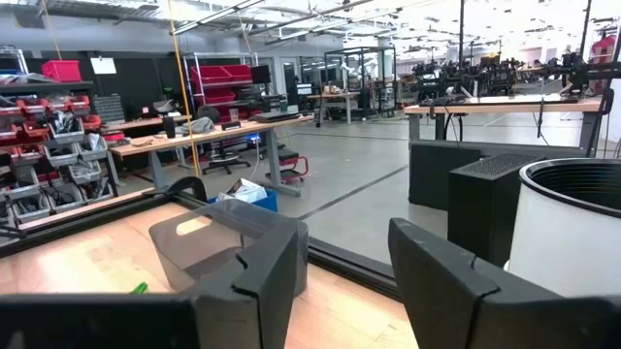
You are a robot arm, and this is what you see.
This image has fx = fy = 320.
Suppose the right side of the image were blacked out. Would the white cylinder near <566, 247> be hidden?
yes
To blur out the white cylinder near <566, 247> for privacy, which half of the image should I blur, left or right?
right
